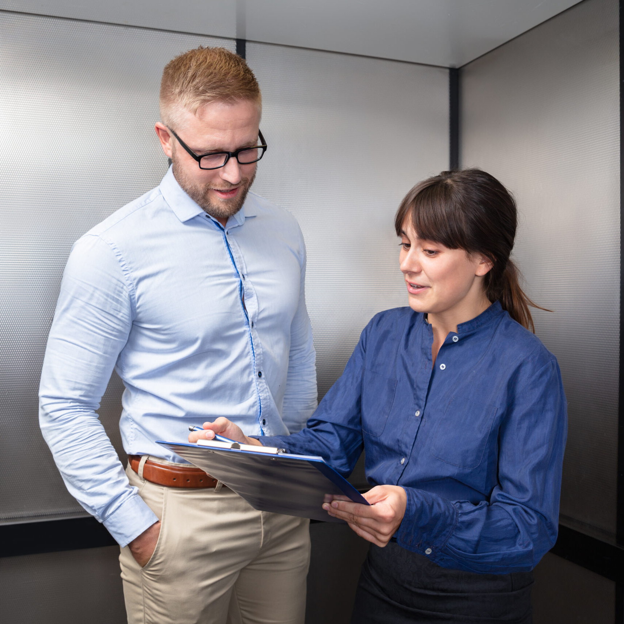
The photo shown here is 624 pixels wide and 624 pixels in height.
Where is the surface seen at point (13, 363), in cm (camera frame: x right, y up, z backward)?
(-98, -17, -196)

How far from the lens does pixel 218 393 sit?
1.49 metres

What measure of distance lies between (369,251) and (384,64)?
0.73 m

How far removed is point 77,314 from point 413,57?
1651 millimetres

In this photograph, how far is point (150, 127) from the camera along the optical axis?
207 centimetres

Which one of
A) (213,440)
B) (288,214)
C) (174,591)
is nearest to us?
(213,440)

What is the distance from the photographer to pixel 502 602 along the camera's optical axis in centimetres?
124

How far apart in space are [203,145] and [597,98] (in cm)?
124

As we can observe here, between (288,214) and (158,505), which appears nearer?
(158,505)

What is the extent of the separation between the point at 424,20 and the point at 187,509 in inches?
65.0

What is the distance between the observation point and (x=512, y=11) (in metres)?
1.90

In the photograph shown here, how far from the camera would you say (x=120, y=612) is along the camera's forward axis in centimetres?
214

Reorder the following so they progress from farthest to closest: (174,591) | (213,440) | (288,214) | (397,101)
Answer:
(397,101) → (288,214) → (174,591) → (213,440)

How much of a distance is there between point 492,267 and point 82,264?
36.6 inches

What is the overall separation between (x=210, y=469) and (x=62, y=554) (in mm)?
1173

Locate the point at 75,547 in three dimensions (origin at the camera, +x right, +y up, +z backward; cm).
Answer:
(-80, -79, -203)

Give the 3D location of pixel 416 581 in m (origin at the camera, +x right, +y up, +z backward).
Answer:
(0.22, -0.57, -1.27)

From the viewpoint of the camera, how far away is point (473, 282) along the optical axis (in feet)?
4.44

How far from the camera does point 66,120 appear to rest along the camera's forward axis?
1.98 m

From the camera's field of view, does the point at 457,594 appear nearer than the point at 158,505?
Yes

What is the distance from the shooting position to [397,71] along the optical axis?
2369mm

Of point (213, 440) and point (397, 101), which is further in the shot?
point (397, 101)

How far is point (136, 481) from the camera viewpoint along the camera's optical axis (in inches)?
59.0
